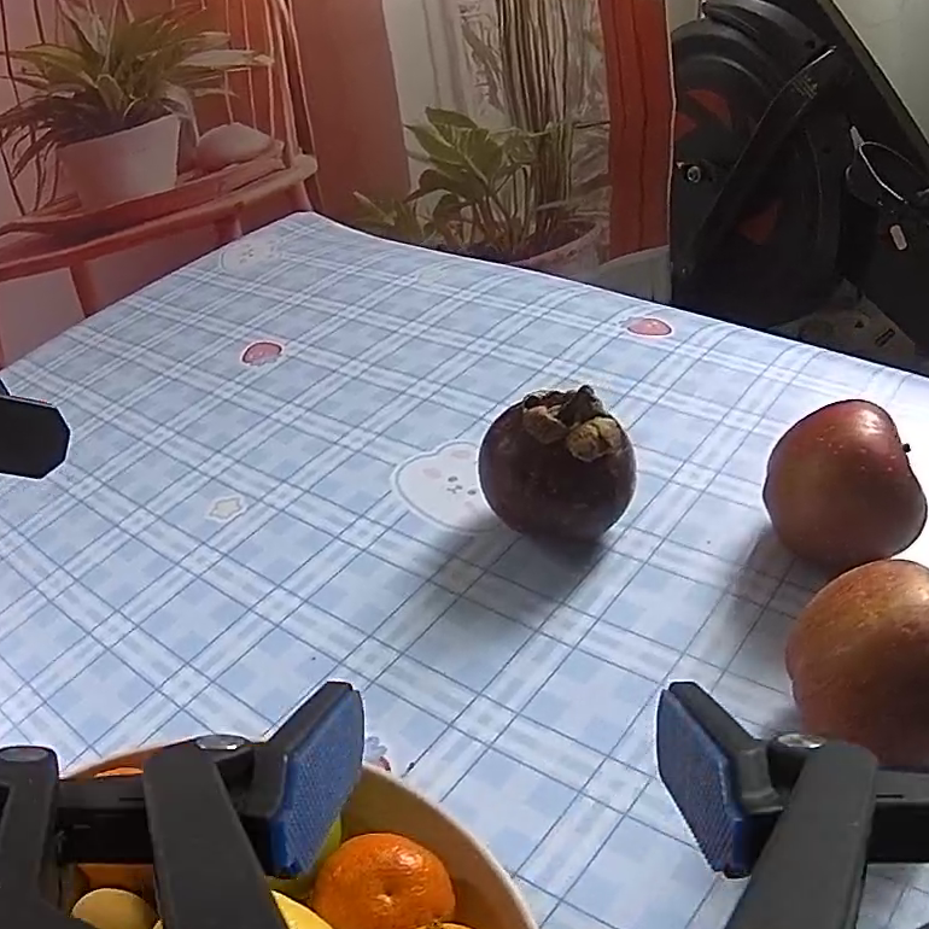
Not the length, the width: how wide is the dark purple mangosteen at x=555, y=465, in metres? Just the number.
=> 0.06
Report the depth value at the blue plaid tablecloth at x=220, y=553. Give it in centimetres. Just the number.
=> 38
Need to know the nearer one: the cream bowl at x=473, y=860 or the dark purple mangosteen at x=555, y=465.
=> cream bowl
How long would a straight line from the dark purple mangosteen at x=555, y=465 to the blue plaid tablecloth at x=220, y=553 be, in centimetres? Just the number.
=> 15
